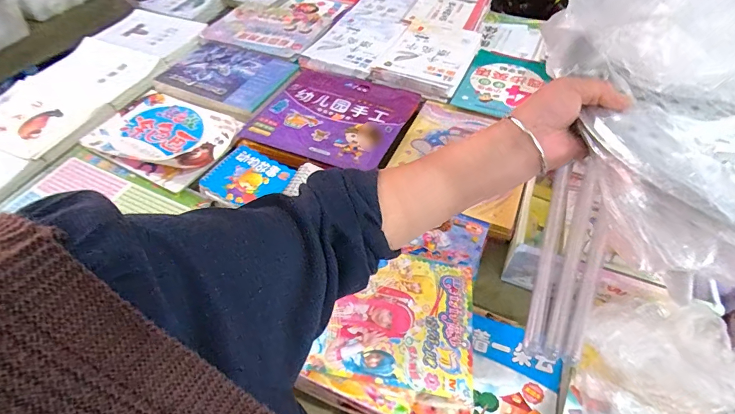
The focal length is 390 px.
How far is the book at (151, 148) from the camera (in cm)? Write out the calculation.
Edge pixels: (79, 142), (243, 123)
Real size: about 35.2 cm
Apparent size = sqrt((243 - 79)^2 + (142 - 123)^2) = 165 px
Depth = focal length * real size / apparent size = 390 * 35.2 / 165 = 83.2 cm
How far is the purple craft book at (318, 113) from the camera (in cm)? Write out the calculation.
Edge pixels: (238, 137), (420, 97)
Real size: about 39.5 cm
Apparent size = sqrt((420 - 238)^2 + (137 - 97)^2) = 186 px
Depth = focal length * real size / apparent size = 390 * 39.5 / 186 = 82.8 cm
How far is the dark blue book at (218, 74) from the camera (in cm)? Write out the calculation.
Edge pixels: (154, 87), (298, 66)
Real size: about 35.3 cm
Apparent size = sqrt((298 - 154)^2 + (87 - 66)^2) = 146 px
Depth = focal length * real size / apparent size = 390 * 35.3 / 146 = 94.3 cm
